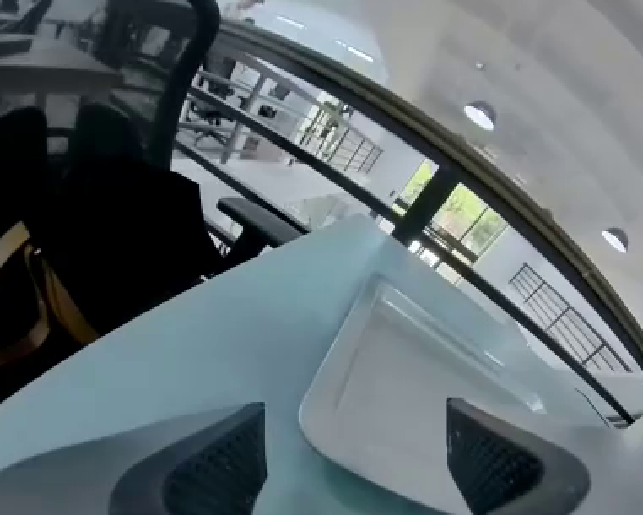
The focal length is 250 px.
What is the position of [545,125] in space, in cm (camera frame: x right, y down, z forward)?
(362.3, -234.0, 308.2)

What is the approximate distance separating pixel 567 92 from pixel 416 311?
4620mm

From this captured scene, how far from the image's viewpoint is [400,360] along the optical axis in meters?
0.210

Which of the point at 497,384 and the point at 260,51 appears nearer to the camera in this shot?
the point at 497,384

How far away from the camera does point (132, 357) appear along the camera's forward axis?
11.3 cm

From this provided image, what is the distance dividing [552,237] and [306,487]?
67.8cm

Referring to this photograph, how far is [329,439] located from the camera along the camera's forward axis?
0.360ft

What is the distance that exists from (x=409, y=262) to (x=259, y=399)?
0.385 m

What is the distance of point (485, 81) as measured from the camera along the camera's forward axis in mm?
3328

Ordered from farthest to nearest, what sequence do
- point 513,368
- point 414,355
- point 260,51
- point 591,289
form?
point 260,51
point 591,289
point 513,368
point 414,355

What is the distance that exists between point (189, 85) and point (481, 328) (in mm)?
732

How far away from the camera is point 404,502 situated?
0.339 feet

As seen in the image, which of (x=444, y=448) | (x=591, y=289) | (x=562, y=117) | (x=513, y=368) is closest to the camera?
(x=444, y=448)

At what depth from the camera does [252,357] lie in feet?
0.491

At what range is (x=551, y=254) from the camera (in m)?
0.473

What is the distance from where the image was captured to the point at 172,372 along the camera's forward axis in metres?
0.119

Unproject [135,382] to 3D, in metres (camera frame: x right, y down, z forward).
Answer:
(-0.092, 0.058, 0.104)

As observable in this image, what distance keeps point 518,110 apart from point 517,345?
4901mm

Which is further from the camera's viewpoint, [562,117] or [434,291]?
[562,117]

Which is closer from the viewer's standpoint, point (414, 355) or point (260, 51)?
point (414, 355)

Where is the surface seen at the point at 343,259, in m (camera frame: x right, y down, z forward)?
(0.027, 0.002, 0.320)

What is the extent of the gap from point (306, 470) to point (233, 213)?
1.557 ft

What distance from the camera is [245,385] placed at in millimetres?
132
